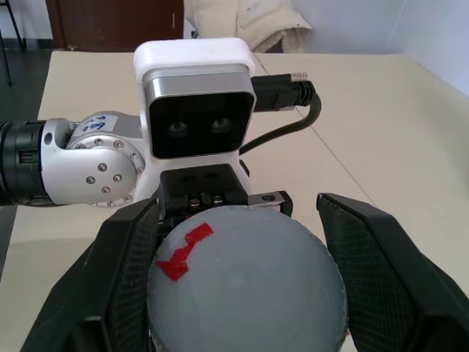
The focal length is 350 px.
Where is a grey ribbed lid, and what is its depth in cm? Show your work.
Pixel: (254, 315)
Opposite edges: (149, 296), (345, 296)
Size in pixels = 345 − 149 = 196 px
Physical size ≈ 4.4 cm
Depth = focal length × physical size / size in pixels = 350 × 4.4 / 196 = 7.9 cm
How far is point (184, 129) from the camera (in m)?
0.14
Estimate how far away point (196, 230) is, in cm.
8.8
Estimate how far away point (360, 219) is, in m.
0.08
